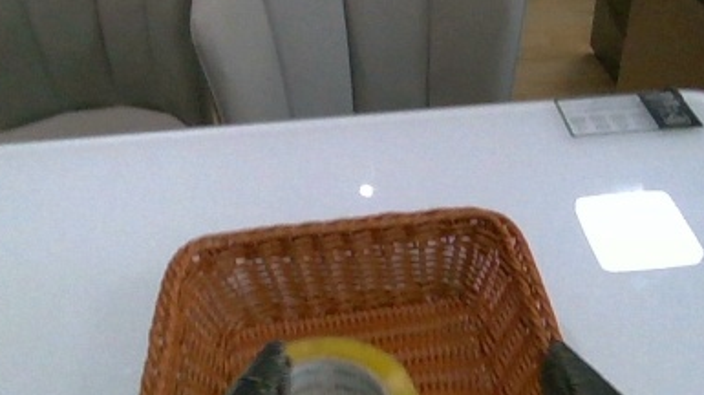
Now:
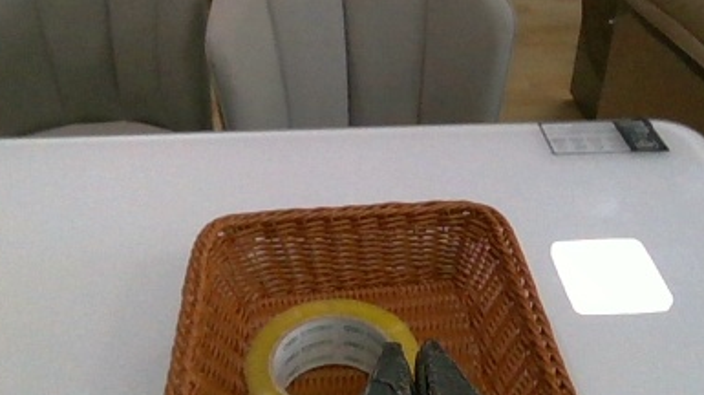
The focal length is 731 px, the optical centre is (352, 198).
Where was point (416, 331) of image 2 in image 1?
[417, 366]
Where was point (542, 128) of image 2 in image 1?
[559, 106]
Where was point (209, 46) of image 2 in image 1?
[195, 28]
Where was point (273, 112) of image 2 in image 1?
[269, 95]
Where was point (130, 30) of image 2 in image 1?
[119, 10]
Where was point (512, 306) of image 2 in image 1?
[527, 334]
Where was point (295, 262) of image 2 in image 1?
[282, 284]
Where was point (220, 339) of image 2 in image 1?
[196, 383]
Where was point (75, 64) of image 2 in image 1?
[65, 50]
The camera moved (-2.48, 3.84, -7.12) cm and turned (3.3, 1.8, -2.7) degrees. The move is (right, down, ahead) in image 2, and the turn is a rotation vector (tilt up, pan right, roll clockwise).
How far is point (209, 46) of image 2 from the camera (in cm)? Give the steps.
Same point in image 1: (195, 28)
Lens distortion: small
Corrected for the turn = (195, 28) rotated by (-3.3, -1.8, 2.7) degrees = (180, 63)
Shift in x = 180 − 209 = -29 px
Pixels from centre = 180 − 352 = -172 px
Depth = (focal length × move right − pixels from centre × move ahead) / shift = (731 × (-2.48) − (-172) × (-7.12)) / (-29) = (-1812.88 − 1224.64) / (-29) = -3037.52 / (-29) = 104.7 cm
